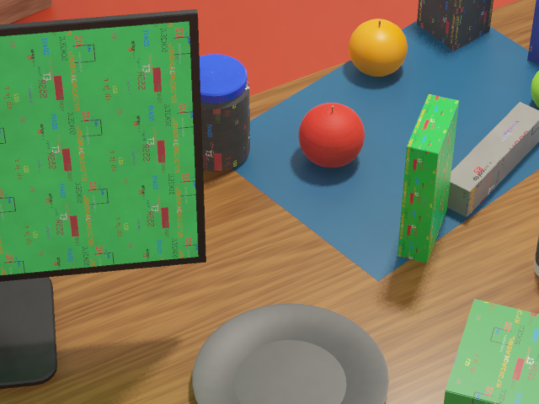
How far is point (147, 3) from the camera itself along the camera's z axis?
3.84 metres

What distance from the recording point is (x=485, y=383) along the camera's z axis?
182.4cm

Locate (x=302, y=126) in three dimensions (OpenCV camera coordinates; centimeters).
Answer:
(4.2, -9.5, 208.2)

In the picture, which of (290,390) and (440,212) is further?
(440,212)

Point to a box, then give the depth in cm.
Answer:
(493, 158), 205.9 cm

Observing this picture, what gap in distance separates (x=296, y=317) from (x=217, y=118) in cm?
28.2

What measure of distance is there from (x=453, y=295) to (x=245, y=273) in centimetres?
24.8

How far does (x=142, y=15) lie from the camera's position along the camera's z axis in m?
1.62

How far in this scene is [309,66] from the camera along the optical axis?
3685mm

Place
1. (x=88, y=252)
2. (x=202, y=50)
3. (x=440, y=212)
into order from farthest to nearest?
(x=202, y=50), (x=440, y=212), (x=88, y=252)

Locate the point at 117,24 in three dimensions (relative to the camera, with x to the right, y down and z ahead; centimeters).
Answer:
(-14.8, -17.3, 161.7)

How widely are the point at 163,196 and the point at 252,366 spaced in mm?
230

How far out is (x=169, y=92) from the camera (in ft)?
5.53

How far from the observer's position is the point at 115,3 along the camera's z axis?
3.84m

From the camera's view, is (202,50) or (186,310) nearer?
(186,310)

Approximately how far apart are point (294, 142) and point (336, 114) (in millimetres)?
98

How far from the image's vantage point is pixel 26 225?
5.877 ft

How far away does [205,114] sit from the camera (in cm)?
203.2
